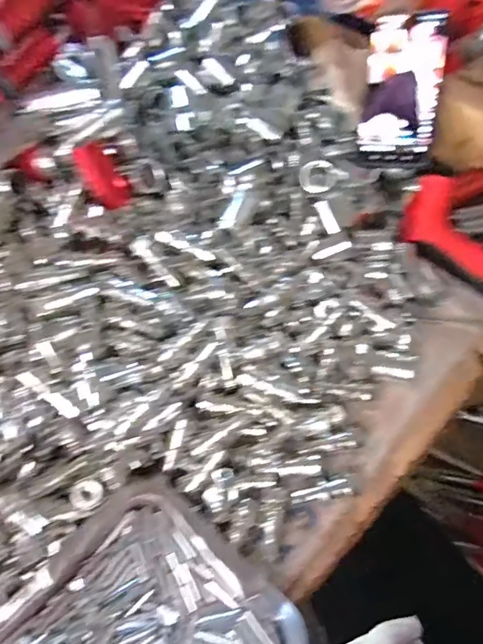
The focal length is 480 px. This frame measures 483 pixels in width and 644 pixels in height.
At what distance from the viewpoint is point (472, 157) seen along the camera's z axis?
0.52m

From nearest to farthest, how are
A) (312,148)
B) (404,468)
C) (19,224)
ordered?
(404,468) → (19,224) → (312,148)

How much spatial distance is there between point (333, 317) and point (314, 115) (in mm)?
232

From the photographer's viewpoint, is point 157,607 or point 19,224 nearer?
point 157,607

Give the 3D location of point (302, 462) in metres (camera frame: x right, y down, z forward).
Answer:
(0.050, 0.114, 0.390)

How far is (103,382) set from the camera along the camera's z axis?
36.7 cm

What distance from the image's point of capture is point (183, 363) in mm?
392

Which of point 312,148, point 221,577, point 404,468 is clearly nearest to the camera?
point 221,577

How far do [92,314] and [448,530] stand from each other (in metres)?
0.74

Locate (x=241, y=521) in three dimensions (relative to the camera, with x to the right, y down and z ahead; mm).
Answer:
(0, 153, 367)

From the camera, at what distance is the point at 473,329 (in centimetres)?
44.9

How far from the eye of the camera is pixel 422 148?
495 millimetres

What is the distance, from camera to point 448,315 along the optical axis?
45.9 cm

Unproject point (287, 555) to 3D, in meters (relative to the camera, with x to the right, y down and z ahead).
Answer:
(0.035, 0.177, 0.361)

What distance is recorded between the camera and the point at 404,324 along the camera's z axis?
1.377 feet

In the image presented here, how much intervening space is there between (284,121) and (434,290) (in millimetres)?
223

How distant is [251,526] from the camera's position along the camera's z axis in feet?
1.21

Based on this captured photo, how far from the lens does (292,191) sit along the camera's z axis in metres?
0.50

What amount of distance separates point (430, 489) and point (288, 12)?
78.0 centimetres

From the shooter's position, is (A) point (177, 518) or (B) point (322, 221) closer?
(A) point (177, 518)

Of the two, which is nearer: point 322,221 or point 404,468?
point 404,468

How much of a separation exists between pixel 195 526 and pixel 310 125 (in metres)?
0.41

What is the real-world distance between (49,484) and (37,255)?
19.3cm
